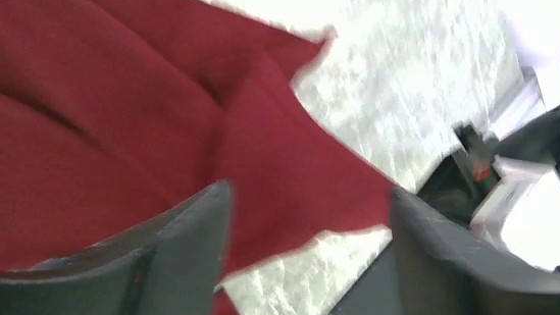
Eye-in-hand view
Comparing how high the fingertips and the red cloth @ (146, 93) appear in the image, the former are lower.
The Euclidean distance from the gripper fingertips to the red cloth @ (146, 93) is 22.7 centimetres.
